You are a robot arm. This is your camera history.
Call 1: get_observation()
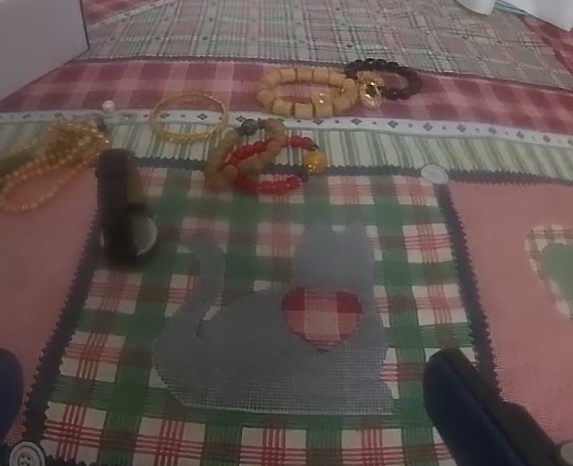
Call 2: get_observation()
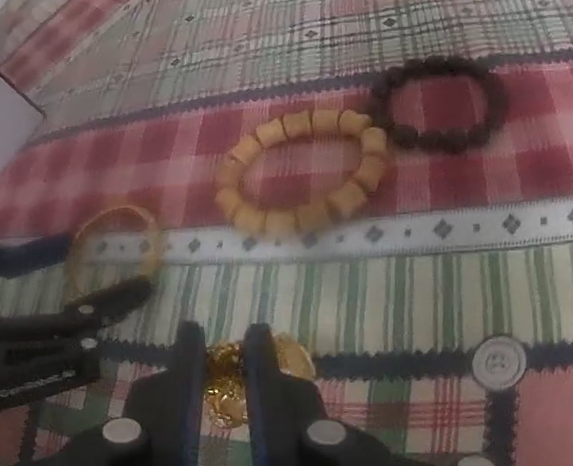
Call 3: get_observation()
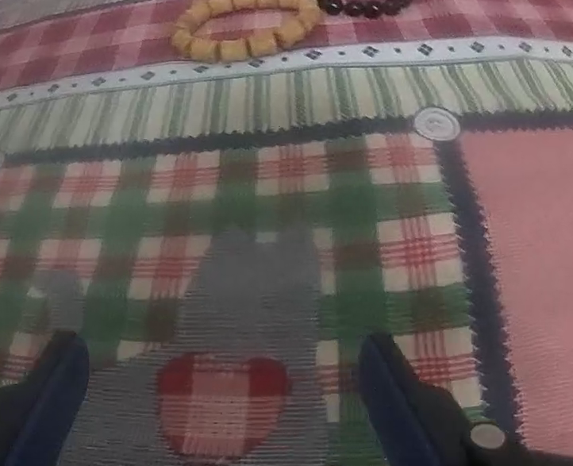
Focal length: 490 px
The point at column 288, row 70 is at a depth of 264 mm.
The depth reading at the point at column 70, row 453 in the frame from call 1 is 209 mm.
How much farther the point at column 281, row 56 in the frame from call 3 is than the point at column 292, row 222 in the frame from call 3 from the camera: 67 mm.
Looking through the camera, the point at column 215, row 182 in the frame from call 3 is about 221 mm away.
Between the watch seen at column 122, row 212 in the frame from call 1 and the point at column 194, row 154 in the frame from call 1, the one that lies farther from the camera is the point at column 194, row 154 in the frame from call 1.
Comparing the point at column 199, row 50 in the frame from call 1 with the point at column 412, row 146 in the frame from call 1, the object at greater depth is the point at column 199, row 50 in the frame from call 1.
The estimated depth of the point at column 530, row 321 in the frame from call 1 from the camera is 290 mm.
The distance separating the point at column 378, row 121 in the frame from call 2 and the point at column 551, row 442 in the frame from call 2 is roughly 184 mm.
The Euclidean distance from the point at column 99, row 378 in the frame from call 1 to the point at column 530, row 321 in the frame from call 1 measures 266 mm.
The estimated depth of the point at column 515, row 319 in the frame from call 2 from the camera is 193 mm.
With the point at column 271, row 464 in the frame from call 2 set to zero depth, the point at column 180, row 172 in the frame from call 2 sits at 220 mm.
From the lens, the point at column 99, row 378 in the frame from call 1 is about 240 mm away.
